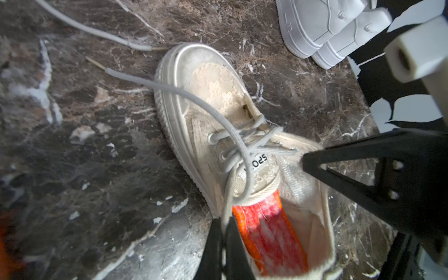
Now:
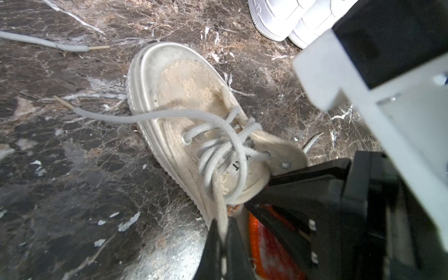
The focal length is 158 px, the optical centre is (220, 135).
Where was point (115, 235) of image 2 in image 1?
[169, 215]
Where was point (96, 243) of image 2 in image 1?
[155, 220]
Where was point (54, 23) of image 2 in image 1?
[124, 22]
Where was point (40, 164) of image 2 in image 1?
[113, 147]
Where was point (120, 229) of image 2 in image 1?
[173, 210]
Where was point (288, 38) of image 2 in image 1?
[311, 56]
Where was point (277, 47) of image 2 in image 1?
[300, 63]
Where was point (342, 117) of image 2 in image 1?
[351, 134]
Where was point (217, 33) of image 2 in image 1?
[252, 45]
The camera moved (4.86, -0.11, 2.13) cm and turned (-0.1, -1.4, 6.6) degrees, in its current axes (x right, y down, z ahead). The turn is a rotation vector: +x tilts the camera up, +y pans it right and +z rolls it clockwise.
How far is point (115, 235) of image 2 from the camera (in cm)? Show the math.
In image 1: (169, 215)
Lens distortion: small, but non-square pixels can throw off triangulation
Depth by eye ≈ 12.6 cm
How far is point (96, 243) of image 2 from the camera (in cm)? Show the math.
In image 1: (155, 220)
Lens distortion: small, but non-square pixels can throw off triangulation
Depth by eye ≈ 12.0 cm
